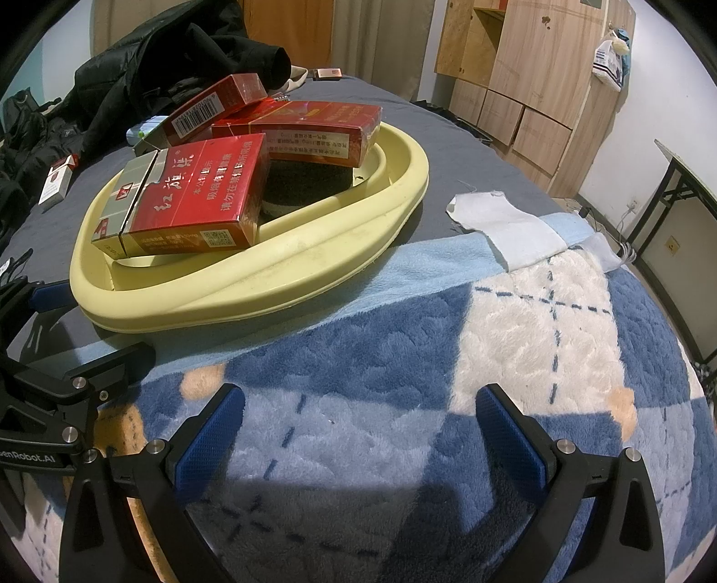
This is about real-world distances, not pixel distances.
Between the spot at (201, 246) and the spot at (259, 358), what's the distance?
Roughly 56mm
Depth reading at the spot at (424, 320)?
Roughly 123mm
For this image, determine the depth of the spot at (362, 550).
Roughly 66mm
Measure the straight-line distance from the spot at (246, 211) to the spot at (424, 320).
Roughly 89mm
